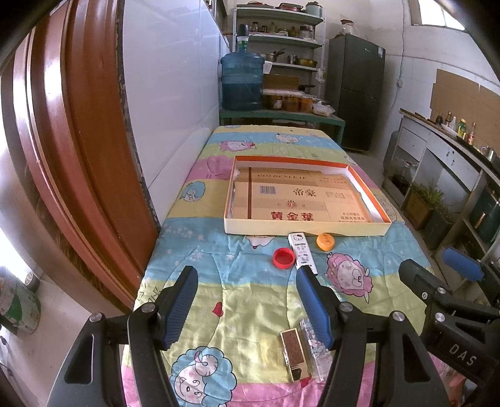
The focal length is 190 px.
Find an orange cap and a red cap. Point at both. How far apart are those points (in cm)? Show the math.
Orange cap: pixel (325, 240), depth ≈ 27.6 cm
Red cap: pixel (283, 257), depth ≈ 26.3 cm
Offset in the image plane ≈ 7.1 cm
Depth offset = 27.6 - 26.3 = 1.3 cm
Straight-line distance = √(offset in the image plane² + depth offset²) = √(7.1² + 1.3²) = 7.2 cm
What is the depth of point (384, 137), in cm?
177.3
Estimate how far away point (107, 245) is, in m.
0.205
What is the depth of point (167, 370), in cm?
14.7
